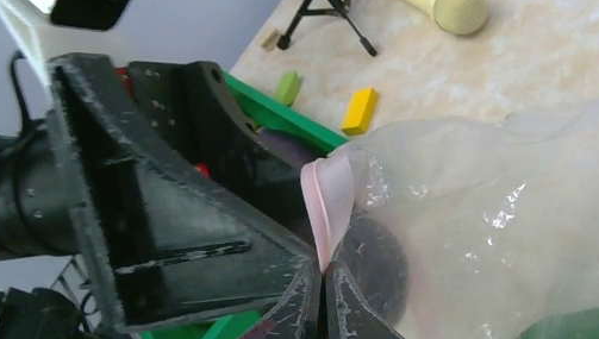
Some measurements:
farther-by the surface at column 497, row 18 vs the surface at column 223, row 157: 0.228 metres.
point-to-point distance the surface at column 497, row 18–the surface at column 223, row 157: 0.348 metres.
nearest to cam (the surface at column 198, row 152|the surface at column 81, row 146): The surface at column 81, row 146.
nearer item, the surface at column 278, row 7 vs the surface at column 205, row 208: The surface at column 205, row 208.
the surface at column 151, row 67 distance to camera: 0.238 metres.
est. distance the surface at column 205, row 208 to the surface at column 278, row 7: 0.702 metres.
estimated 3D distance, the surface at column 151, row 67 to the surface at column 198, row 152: 0.045 metres.
